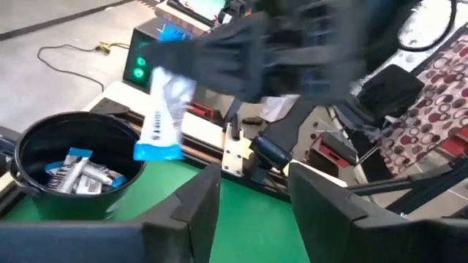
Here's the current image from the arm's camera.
**Question:** Looking at the wrist camera feed, what's the up/down separation between the blue-and-white bar at [162, 113] and the gripper's pointing line, in millimeters?
**Answer:** 12 millimeters up

**Question:** How far in front of the end effector tip, along its axis, is the black bucket at [69, 158], in millimeters?
**Answer:** about 218 millimeters

**Question:** What's the approach-axis offset to the blue-and-white bar at [162, 113] from the fingertips, in millimeters?
**Answer:** about 64 millimeters

**Question:** Gripper needs to go left or right to reach the blue-and-white bar at [162, 113]?
**Answer:** left

**Question:** Which way should the end effector shift to line up with the black bucket at [69, 158], left or right?
**Answer:** left

